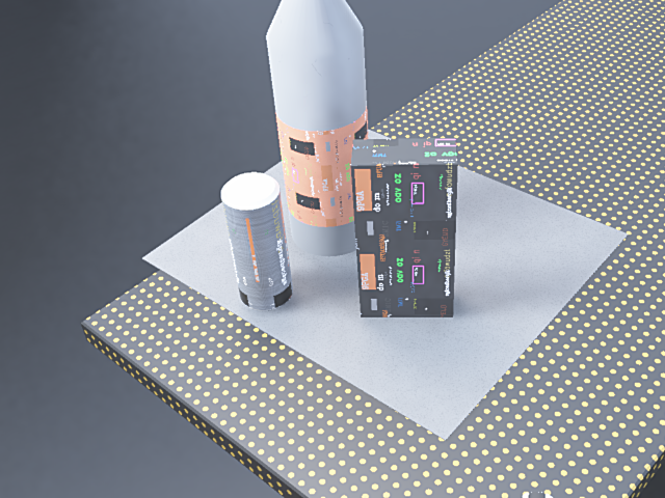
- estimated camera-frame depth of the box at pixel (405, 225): 0.774 m
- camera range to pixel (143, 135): 2.401 m
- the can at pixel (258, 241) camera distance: 0.806 m
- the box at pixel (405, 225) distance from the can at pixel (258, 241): 0.136 m
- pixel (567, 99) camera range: 1.126 m
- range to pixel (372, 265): 0.807 m
